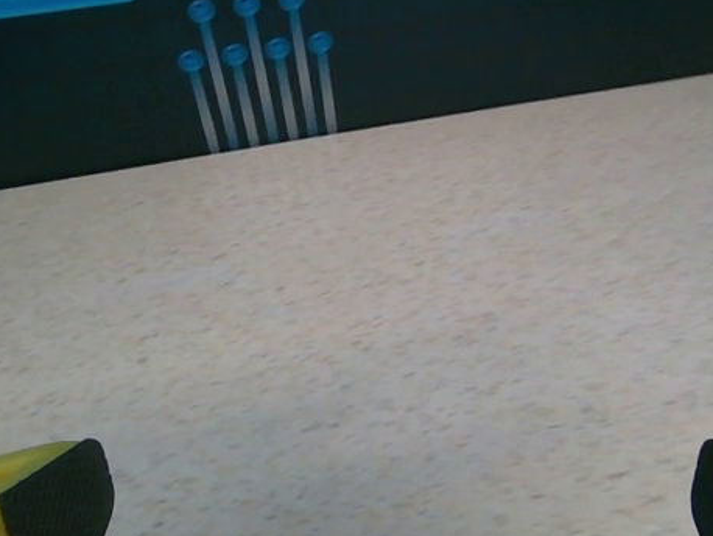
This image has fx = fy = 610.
Estimate the true distance between the spot at (372, 75) and the spot at (361, 374). Report lengths in cm.
=> 31.1 centimeters
Estimate depth: the spot at (361, 374). Report lengths in cm.
=> 34.7 centimeters
Depth estimate for the spot at (372, 75), please. Report lengths in cm.
=> 54.9 centimeters
How far off is the spot at (554, 497) from whoever took this picture (cm)?
=> 27.8 centimeters
What's the depth to the spot at (355, 465) (cm)?
=> 30.3 centimeters
How far does the spot at (81, 123) lie from the point of view of this shot (cm)?
=> 53.5 centimeters
